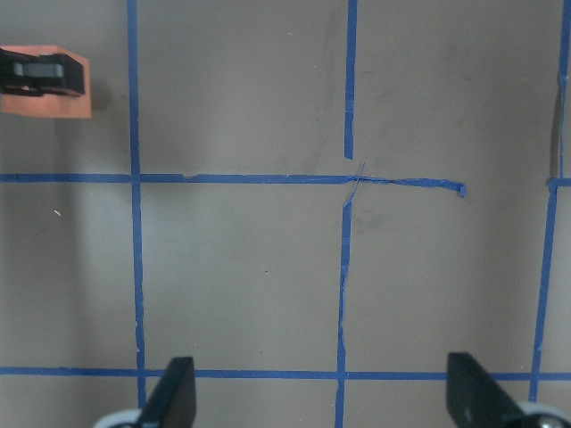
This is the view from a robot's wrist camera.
The orange block closer than 60 cm to the fingertips?
yes
